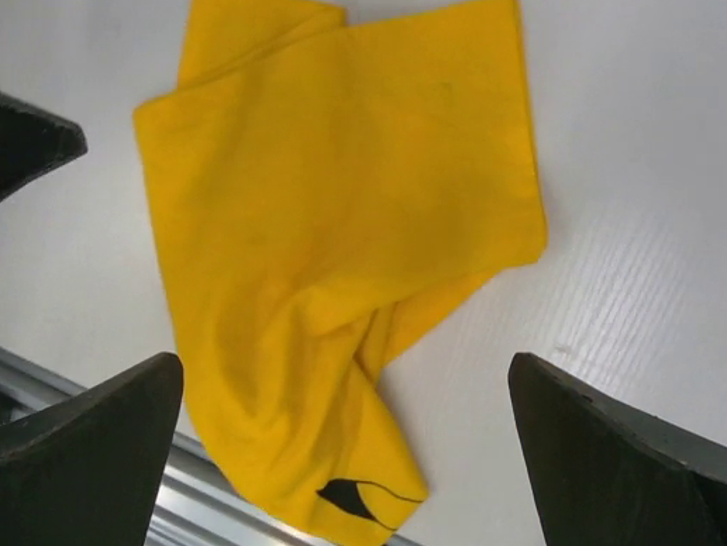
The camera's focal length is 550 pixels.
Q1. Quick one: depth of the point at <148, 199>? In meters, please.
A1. 0.362 meters

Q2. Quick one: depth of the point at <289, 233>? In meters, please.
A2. 0.339 meters

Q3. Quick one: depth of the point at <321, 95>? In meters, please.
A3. 0.340 meters

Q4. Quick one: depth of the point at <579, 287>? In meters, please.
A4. 0.335 meters

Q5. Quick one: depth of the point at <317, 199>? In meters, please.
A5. 0.342 meters

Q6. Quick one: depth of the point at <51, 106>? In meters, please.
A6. 0.396 meters

